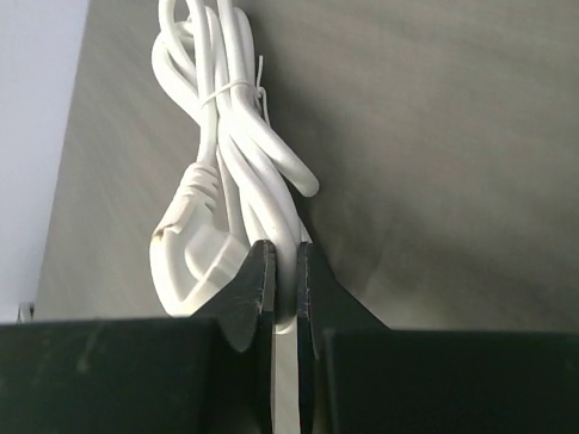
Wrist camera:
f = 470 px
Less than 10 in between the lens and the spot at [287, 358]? yep
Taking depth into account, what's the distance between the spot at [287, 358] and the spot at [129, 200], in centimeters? 20.2 cm
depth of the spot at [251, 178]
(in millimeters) 154 mm
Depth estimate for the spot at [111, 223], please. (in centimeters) 36.3 cm
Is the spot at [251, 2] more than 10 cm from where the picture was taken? yep
